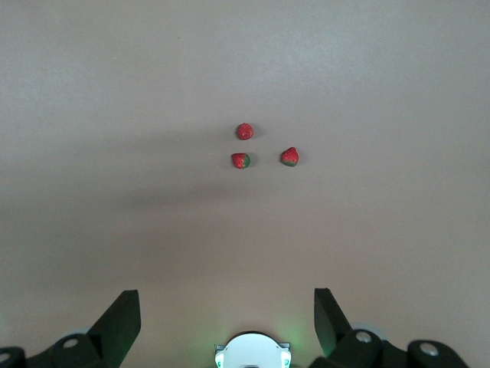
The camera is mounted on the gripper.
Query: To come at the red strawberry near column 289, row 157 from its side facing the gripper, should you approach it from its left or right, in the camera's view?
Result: Left
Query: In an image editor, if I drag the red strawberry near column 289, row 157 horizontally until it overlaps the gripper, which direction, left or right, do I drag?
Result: Left
